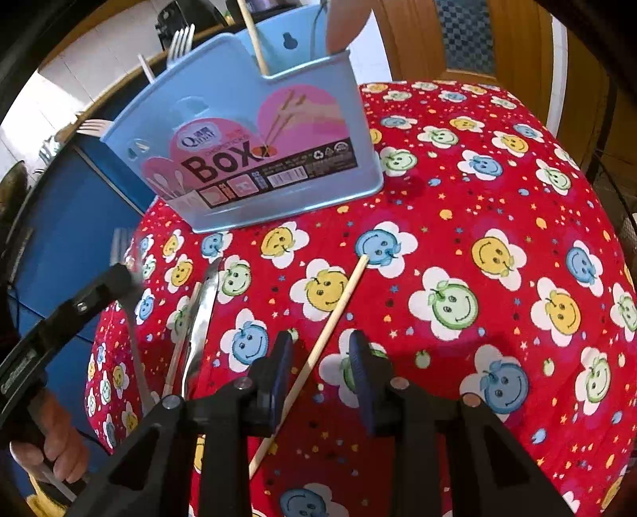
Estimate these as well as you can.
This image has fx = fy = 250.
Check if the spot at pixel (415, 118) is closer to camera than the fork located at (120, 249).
no
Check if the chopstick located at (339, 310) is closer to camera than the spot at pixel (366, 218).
yes
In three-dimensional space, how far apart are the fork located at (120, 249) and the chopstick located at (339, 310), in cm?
Roughly 14.7 cm in a straight line.
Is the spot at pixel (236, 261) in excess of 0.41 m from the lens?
no
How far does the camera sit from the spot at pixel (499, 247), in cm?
The spot at pixel (499, 247) sits about 11.9 cm away.
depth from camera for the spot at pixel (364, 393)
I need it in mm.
82 mm from the camera.
